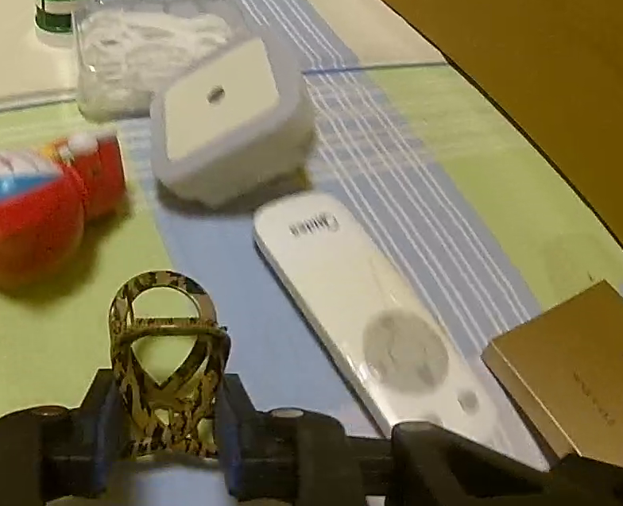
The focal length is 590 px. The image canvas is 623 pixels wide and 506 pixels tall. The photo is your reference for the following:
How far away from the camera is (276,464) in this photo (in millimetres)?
100

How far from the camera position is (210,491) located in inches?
6.45

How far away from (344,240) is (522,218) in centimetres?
11.3

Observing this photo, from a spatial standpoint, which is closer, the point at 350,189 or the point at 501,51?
the point at 350,189

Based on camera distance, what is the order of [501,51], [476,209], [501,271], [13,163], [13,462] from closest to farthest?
[13,462] < [13,163] < [501,271] < [476,209] < [501,51]

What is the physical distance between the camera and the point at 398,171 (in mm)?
278

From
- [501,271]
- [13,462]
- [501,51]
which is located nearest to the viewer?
[13,462]

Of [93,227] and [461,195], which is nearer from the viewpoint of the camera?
[93,227]

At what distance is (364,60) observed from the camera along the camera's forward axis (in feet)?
1.090

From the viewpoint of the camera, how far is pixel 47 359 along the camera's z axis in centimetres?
17.4

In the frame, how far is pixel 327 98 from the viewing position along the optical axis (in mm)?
300

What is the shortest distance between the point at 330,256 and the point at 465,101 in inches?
6.81

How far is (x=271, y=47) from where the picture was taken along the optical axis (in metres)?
0.224

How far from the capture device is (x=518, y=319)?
0.240m

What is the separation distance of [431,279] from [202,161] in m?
0.104

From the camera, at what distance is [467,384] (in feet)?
0.638

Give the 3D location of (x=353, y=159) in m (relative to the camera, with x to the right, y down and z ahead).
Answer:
(0.020, -0.043, 0.275)

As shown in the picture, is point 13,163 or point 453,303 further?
point 453,303

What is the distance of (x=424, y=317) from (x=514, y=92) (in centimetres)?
18.2

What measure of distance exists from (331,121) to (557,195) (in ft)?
0.428

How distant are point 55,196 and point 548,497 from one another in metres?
0.154

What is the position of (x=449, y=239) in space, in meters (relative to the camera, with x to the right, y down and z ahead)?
(0.062, -0.006, 0.258)

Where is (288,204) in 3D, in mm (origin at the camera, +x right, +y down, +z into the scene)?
(-8, -18, 225)
